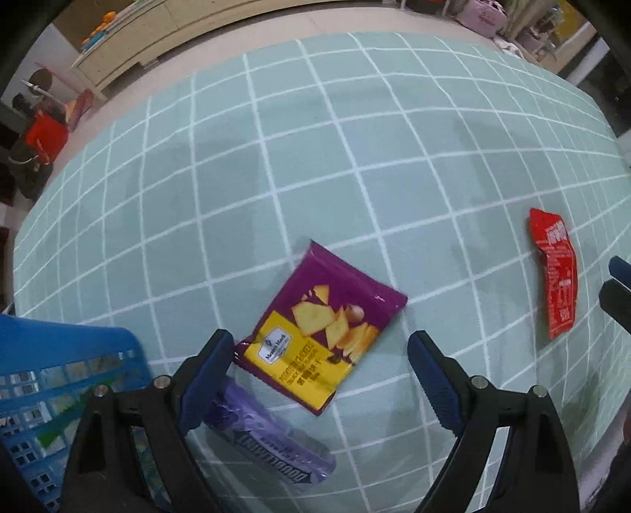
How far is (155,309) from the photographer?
132 mm

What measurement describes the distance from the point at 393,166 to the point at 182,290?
15.3 cm

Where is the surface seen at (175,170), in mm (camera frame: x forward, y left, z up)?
(146, 106, 70)

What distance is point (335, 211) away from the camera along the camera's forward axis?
0.136m

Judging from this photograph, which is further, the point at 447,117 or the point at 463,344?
the point at 447,117

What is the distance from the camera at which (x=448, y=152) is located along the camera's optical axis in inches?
5.47

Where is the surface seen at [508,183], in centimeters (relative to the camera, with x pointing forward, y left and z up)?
(13.4, -14.3, 6.2)

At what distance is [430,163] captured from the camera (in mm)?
138

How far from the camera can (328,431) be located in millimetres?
119

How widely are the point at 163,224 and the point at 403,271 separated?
0.518 feet

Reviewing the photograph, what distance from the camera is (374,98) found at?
147 mm

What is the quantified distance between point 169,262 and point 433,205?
0.560ft

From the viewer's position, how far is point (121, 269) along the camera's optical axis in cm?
13.7

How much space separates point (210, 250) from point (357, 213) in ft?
0.295

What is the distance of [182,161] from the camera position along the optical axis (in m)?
0.146

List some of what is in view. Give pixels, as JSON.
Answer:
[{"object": "violet Doublemint pack", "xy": [272, 438]}, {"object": "blue basket", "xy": [51, 379]}, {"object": "red pouch", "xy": [558, 276]}]
